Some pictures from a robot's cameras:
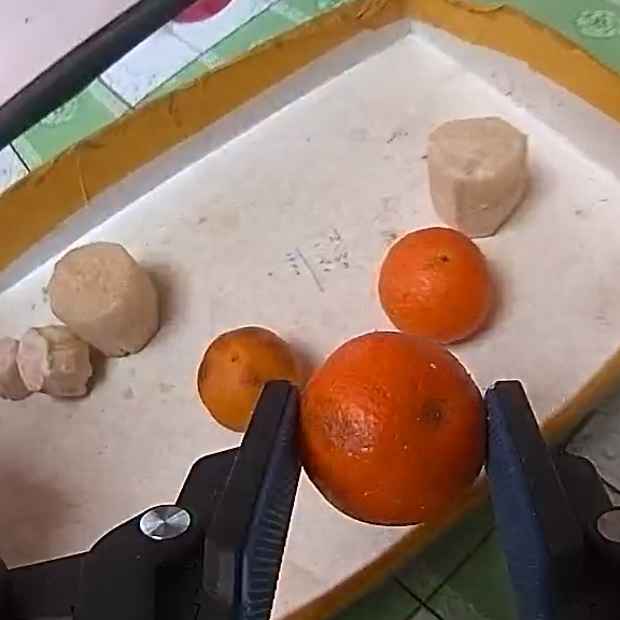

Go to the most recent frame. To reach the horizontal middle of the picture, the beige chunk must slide left.
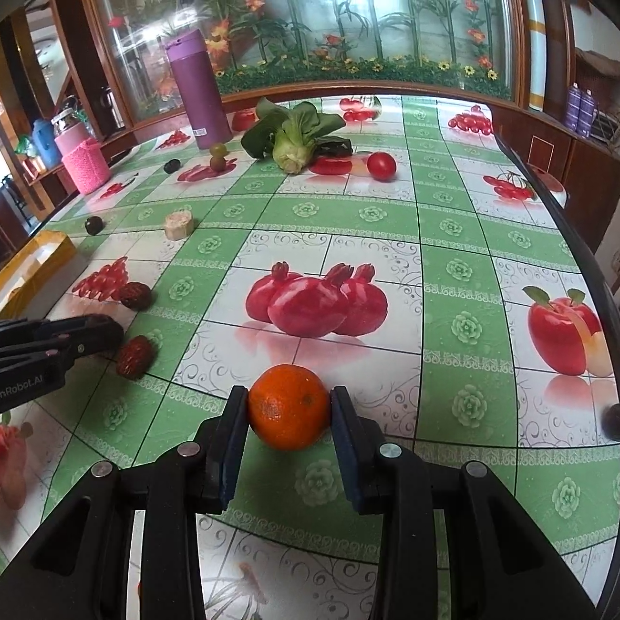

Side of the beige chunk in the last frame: left.
